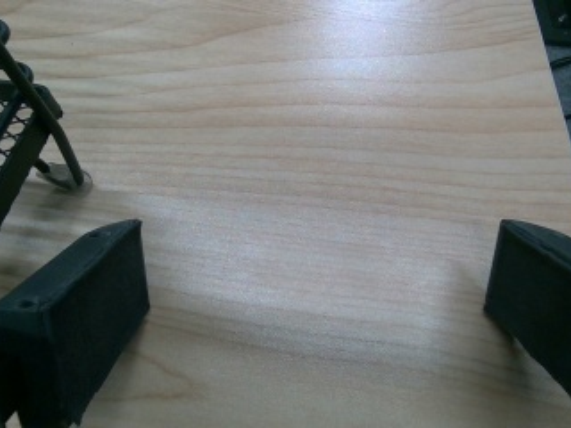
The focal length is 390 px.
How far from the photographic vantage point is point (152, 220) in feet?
0.342

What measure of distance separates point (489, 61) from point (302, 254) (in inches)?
3.68

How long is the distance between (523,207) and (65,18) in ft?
0.548

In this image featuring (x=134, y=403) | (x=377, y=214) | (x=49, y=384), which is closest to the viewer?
(x=49, y=384)

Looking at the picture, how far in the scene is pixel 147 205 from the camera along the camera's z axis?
0.106 m

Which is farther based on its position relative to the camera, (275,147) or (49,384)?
(275,147)

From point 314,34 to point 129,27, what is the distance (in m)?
0.068

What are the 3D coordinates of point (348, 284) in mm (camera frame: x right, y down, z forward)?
(15, 17, 94)

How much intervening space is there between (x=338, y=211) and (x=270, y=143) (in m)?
0.030

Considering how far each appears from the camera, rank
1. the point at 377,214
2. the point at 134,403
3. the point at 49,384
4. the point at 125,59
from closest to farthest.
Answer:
the point at 49,384 → the point at 134,403 → the point at 377,214 → the point at 125,59

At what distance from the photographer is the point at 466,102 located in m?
0.121

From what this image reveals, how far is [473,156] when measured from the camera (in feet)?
0.362

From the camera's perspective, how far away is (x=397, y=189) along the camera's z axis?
0.349 feet

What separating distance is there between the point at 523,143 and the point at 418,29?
0.057 metres

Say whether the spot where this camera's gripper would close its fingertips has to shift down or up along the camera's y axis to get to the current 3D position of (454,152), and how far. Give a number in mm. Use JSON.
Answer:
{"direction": "up", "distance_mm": 24}

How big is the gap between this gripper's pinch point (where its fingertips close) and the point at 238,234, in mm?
24

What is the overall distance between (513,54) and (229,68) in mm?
96

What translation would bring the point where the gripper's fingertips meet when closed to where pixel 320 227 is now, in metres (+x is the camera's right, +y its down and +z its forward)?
(0.000, -0.003, -0.011)

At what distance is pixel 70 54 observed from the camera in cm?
13.5

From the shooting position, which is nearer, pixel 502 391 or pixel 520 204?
pixel 502 391

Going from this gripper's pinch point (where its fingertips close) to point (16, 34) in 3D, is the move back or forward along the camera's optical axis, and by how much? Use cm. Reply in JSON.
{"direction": "forward", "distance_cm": 2.6}

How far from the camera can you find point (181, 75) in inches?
5.10

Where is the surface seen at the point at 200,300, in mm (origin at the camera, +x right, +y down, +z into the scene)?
(-20, 21, 94)

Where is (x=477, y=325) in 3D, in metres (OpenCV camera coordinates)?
(0.044, 0.025, 0.088)

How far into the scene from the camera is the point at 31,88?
8.3cm

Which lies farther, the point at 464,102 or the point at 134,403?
the point at 464,102

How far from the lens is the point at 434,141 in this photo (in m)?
0.114
